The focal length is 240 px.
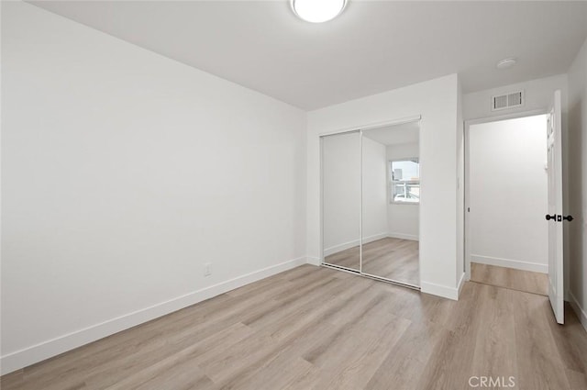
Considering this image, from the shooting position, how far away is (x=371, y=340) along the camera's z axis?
6.58 feet

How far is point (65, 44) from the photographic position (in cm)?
192

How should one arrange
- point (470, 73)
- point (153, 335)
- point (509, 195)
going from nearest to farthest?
point (153, 335) → point (470, 73) → point (509, 195)

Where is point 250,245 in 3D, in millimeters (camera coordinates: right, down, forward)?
(-584, 691, 3297)

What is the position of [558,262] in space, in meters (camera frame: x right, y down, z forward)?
(2.52, 0.65, 2.29)

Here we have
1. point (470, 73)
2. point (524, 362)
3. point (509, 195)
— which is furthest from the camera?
point (509, 195)

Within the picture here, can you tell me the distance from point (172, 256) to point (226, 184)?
3.30ft

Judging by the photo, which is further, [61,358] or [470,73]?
[470,73]

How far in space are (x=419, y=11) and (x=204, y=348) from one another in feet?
10.2

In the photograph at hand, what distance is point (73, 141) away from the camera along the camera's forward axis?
1.96 metres

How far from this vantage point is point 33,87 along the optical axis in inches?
70.6

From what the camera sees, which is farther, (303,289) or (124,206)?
(303,289)

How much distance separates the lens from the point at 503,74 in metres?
2.81

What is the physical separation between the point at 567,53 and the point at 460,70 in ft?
2.92

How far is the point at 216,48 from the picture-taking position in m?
2.34

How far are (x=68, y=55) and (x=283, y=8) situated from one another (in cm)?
177

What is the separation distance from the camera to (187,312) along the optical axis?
2516 mm

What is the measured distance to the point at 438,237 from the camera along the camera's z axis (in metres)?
2.91

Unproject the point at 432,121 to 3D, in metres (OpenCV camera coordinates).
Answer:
(1.70, -0.90, 2.94)

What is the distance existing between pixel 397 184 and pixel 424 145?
1.14m

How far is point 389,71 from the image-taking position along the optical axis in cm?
277

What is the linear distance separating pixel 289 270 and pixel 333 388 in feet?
7.66
